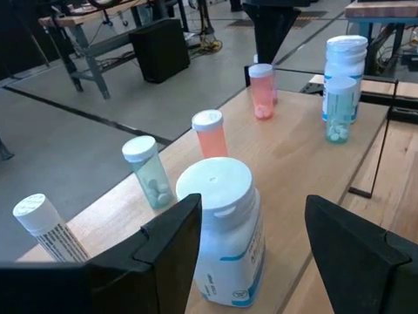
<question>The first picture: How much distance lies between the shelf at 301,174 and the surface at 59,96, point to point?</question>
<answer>Roughly 12.3 ft.</answer>
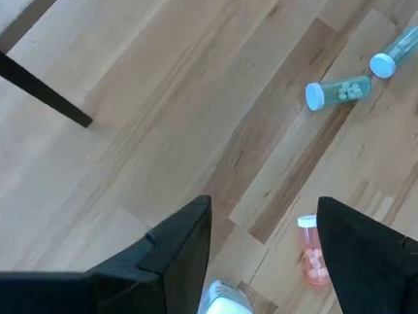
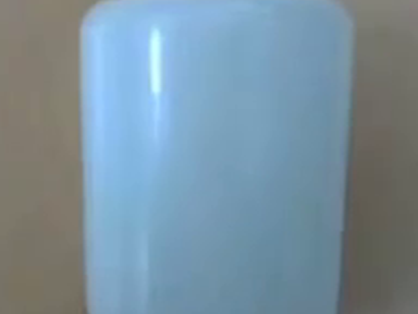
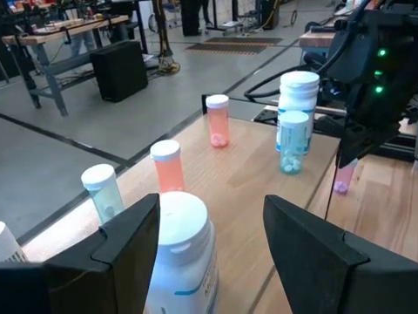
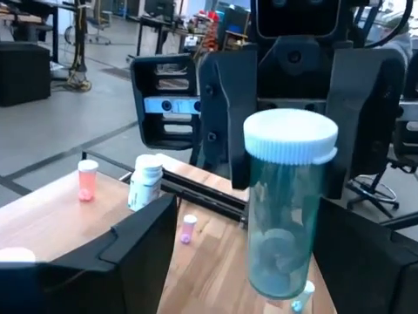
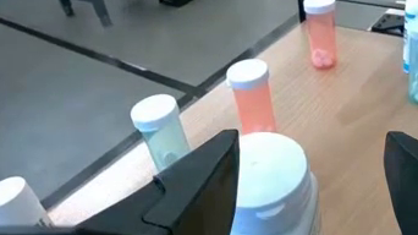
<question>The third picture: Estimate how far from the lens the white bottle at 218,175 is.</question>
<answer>I'd estimate 0.3 ft.</answer>
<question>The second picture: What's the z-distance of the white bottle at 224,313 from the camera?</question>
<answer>Roughly 0.7 ft from the viewpoint.</answer>
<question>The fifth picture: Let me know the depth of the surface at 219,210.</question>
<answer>Its depth is about 2.4 ft.</answer>
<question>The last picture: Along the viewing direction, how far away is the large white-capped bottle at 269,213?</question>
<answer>It's 0.4 ft away.</answer>
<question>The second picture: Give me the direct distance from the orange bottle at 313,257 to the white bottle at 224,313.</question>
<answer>roughly 0.4 ft</answer>
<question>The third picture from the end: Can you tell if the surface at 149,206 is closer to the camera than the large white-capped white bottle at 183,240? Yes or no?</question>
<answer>yes</answer>
